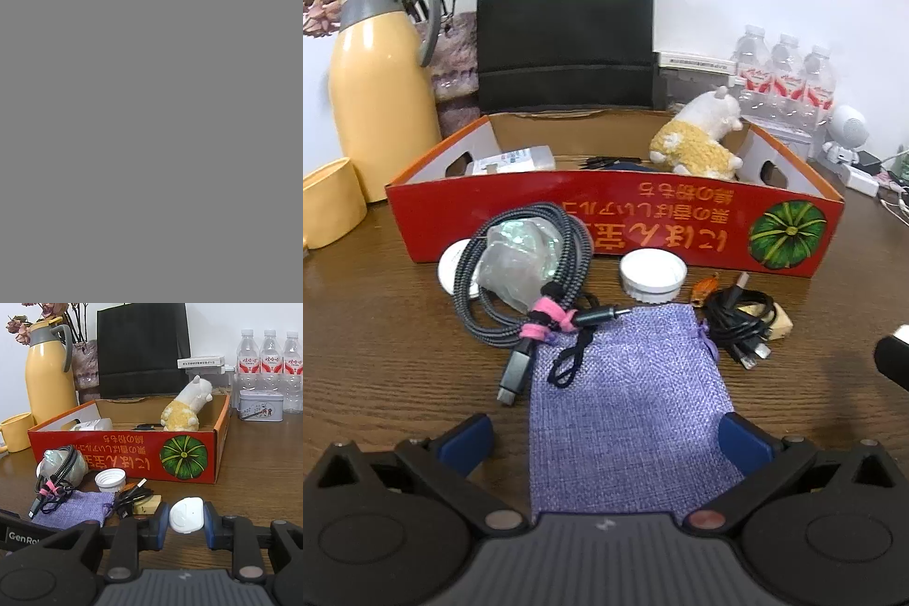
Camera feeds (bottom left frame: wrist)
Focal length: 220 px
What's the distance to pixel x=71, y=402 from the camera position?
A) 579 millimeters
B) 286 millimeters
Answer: A) 579 millimeters
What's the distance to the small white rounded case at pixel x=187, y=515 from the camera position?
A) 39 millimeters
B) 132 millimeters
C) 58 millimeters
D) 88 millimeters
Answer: B) 132 millimeters
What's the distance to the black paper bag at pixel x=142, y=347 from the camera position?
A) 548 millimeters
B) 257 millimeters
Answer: A) 548 millimeters
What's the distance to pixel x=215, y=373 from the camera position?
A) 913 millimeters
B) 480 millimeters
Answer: B) 480 millimeters
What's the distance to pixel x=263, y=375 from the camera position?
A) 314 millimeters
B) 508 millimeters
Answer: B) 508 millimeters
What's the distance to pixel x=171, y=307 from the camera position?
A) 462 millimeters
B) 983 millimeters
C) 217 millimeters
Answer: A) 462 millimeters
